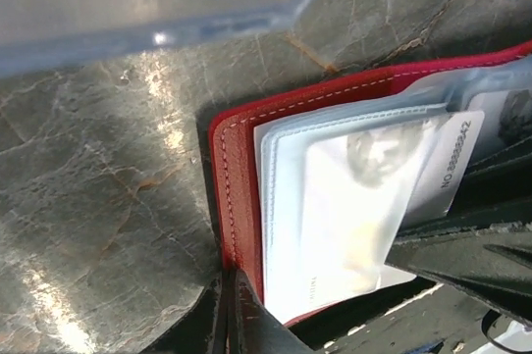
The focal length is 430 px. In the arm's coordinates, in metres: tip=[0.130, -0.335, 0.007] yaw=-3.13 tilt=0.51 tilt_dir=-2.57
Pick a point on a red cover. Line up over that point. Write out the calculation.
Red cover: at (375, 83)
Spot straight below the gripper: (224, 275)
Gap right in the image ≈ 0.048 m
Gap up in the image ≈ 0.064 m
Image right, in the arm's axes = (cos(yaw), sin(yaw)) = (cos(-3.13), sin(-3.13)) = (-1.000, -0.012)
Image up, in the arm's axes = (-sin(yaw), cos(yaw)) = (0.012, -1.000)
Move = gap right × image right + gap up × image up = 0.048 × (-1.000, -0.012) + 0.064 × (0.012, -1.000) = (-0.047, -0.065) m
Goal = tip + move = (0.130, -0.335) + (-0.047, -0.065) = (0.083, -0.400) m
Distance to move = √((-0.047)² + (-0.065)²) = 0.080 m
Lined up already (within 0.02 m)? 0.080 ≥ 0.02, so no
